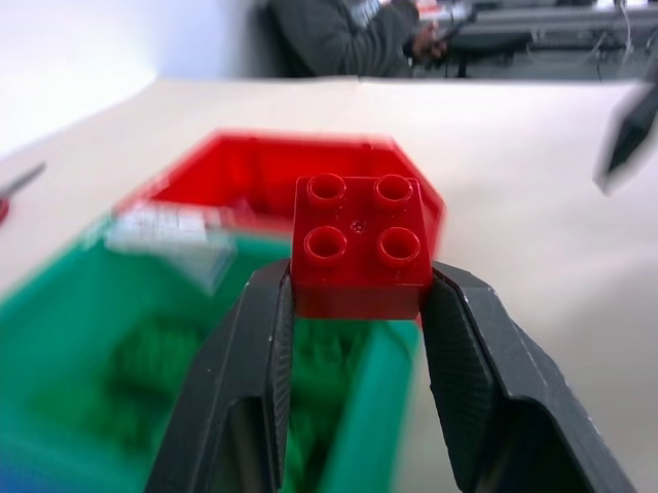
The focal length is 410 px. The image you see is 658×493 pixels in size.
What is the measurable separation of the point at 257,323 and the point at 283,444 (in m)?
0.021

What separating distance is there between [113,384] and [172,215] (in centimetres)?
9.2

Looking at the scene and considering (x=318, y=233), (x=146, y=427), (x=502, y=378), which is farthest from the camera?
(x=146, y=427)

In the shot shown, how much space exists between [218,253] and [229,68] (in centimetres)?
76.2

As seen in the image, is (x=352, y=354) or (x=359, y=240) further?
(x=352, y=354)

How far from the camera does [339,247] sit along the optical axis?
0.309ft

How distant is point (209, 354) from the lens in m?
0.064

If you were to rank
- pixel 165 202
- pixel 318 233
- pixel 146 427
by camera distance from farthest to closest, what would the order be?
pixel 165 202 → pixel 146 427 → pixel 318 233

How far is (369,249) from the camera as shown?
9.5 cm

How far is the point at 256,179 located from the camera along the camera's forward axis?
12.93 inches

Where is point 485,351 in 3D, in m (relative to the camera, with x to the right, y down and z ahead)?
(0.025, 0.016, 0.063)

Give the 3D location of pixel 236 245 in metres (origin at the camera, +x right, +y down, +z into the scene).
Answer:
(-0.048, -0.001, 0.214)

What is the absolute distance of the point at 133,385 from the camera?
0.652ft

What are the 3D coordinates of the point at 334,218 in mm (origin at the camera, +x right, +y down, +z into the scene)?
(2, -8, 102)

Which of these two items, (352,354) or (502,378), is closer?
(502,378)

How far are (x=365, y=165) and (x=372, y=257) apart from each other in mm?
212

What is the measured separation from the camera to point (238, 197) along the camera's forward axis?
13.38 inches

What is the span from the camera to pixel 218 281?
0.225 m

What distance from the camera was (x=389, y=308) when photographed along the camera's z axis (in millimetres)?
96

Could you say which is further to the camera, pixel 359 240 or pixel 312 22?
pixel 312 22

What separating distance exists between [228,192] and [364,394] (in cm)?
22.7

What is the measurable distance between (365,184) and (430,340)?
4.4 cm

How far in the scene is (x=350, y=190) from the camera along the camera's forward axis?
0.107 meters
